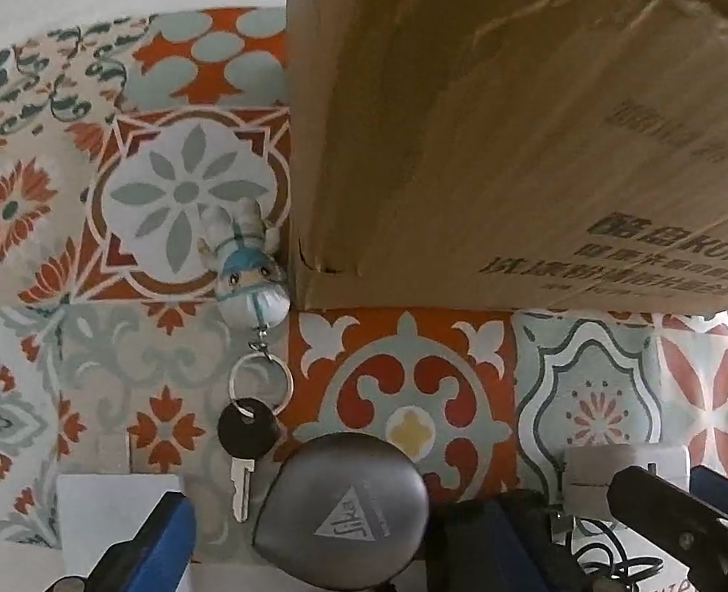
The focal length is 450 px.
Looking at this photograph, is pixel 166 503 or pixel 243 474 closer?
pixel 166 503

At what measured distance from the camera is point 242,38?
0.718 ft

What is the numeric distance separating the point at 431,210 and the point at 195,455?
119 mm

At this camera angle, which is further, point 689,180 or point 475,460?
point 475,460

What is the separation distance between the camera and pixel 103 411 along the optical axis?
0.15 metres

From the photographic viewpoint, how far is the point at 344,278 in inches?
5.34

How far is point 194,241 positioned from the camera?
0.17 m

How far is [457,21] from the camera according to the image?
0.151 feet

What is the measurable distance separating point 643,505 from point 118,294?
204 millimetres

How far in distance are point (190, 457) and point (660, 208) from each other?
16.6cm

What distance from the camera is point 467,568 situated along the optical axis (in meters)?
0.13

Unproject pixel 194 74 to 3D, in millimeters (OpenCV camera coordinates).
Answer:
(-85, -120, 205)

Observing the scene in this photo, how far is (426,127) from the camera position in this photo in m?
0.07

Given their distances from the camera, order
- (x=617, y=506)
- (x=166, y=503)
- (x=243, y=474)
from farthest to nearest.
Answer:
(x=243, y=474)
(x=617, y=506)
(x=166, y=503)

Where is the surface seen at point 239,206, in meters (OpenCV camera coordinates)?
(-0.048, -0.037, 0.173)

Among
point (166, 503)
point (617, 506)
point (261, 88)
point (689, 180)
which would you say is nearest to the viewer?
point (689, 180)

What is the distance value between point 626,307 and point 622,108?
0.15 metres

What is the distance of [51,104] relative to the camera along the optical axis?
188 millimetres

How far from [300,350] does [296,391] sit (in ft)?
0.05

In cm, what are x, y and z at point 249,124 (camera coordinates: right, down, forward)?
(-5.2, -8.3, 19.8)

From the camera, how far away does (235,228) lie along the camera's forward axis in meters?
0.16

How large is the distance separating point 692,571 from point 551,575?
5.9 centimetres
